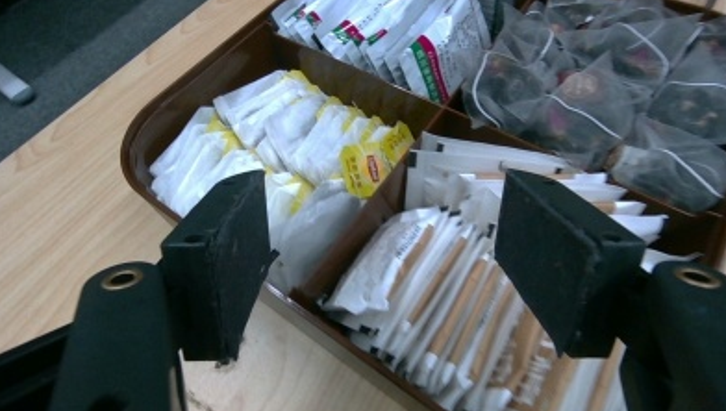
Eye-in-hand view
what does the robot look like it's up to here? it seems to be reaching into a divided tray to pick up a packet or tea bag.
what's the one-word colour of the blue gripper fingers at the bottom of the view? black
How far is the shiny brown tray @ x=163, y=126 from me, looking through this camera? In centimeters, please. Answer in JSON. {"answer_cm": 21.4}
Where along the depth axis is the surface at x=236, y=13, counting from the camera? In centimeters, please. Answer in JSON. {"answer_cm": 34.9}
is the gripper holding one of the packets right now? no, it's empty
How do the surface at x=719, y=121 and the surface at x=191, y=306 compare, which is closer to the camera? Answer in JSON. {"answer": "surface at x=191, y=306"}
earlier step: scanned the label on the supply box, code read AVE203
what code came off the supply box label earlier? the supply box label read AVE203.
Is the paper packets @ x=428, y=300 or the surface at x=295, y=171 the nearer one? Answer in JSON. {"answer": "paper packets @ x=428, y=300"}
